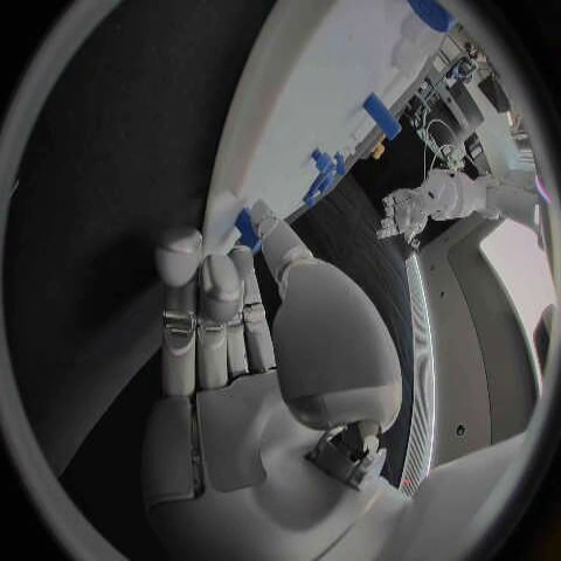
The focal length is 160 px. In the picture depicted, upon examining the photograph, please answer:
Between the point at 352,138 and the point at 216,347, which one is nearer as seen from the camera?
the point at 216,347

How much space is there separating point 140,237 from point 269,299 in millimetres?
563

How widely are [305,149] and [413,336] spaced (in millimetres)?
2214

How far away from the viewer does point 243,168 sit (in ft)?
0.231

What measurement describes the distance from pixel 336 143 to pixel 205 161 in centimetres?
16.9

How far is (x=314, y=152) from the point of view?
11.3cm

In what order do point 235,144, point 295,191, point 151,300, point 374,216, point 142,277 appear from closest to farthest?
point 235,144 → point 142,277 → point 151,300 → point 295,191 → point 374,216

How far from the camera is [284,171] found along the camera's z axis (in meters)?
0.109

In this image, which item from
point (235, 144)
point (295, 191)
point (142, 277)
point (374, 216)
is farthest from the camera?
point (374, 216)

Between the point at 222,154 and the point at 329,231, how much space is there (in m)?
1.160

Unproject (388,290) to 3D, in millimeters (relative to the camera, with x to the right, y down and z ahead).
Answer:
(1179, 85, 1406)

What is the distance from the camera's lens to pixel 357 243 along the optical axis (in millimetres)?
1335

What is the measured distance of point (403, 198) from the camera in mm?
297

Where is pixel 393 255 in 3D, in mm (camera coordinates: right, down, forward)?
(1793, -306, 2013)

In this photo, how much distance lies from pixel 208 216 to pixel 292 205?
0.187 meters

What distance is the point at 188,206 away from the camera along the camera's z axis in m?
0.083

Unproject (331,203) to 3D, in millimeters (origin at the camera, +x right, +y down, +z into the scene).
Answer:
(507, -563, 1336)

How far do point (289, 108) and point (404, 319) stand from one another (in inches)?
81.82

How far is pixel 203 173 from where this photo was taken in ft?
0.243

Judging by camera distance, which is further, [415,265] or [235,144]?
[415,265]

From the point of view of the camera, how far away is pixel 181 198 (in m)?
0.073

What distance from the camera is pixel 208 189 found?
0.289 feet

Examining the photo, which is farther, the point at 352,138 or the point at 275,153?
the point at 352,138
